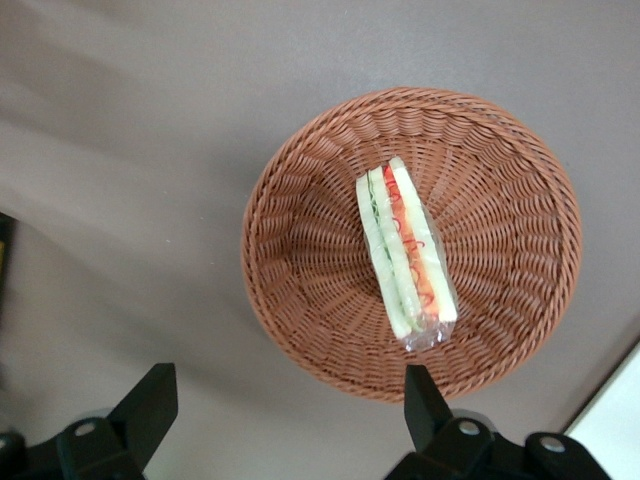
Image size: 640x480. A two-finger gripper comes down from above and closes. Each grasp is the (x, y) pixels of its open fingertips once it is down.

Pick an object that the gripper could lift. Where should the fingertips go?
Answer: [[359, 299], [468, 258]]

